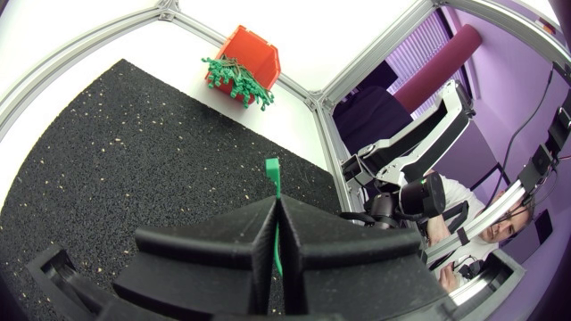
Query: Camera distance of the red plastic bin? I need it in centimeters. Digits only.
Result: 57.8
